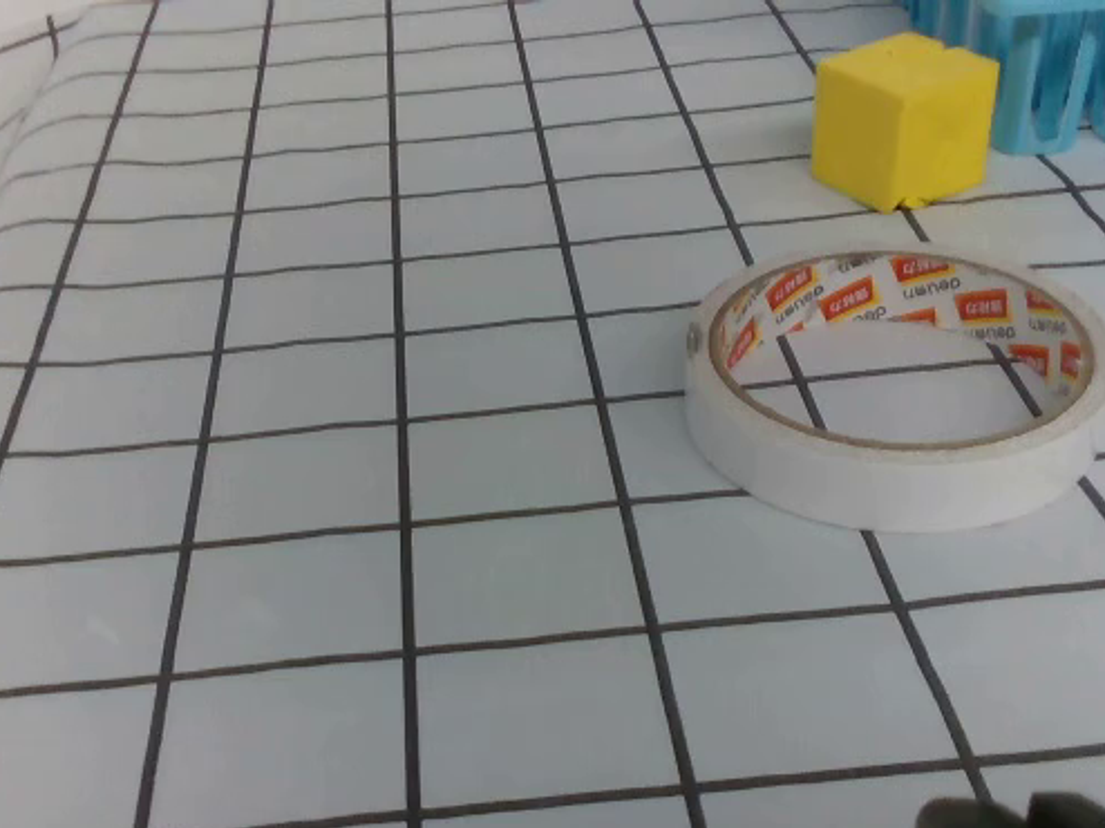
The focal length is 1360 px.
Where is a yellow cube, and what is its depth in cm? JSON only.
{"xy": [904, 117], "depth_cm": 36.9}
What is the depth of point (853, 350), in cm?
33.8
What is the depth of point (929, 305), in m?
0.339
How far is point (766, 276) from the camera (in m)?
0.334
